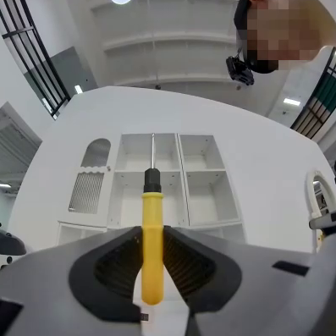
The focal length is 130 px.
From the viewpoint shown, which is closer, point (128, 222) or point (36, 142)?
point (128, 222)

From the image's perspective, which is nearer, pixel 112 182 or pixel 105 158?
pixel 112 182

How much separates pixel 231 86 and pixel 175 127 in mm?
4762

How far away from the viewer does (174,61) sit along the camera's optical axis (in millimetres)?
3697

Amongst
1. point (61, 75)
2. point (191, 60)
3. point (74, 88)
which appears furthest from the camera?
point (191, 60)

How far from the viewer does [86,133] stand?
50.85 inches

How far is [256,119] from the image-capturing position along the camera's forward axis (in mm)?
1440

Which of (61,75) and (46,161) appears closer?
(46,161)

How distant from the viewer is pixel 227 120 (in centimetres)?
139.5

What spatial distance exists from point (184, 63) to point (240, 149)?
171.86 inches

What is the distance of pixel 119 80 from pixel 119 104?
3.59m

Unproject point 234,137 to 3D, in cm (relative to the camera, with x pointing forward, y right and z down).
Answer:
(125.1, 69.3, -30.8)

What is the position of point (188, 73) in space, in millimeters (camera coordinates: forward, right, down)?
(4109, 843, -3490)

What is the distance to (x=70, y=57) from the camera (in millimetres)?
2381

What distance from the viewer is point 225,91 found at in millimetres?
4538

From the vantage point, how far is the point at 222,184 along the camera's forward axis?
80.4cm

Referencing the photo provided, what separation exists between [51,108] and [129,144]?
6.767 feet

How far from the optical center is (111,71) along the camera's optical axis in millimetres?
3664

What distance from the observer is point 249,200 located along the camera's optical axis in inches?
35.83

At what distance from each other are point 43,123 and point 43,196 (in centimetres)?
122.9

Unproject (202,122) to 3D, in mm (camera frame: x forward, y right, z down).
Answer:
(1367, 390, -502)

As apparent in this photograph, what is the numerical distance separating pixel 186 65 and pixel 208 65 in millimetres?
816

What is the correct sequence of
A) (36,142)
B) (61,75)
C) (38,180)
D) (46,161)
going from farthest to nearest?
(61,75) > (36,142) > (46,161) > (38,180)
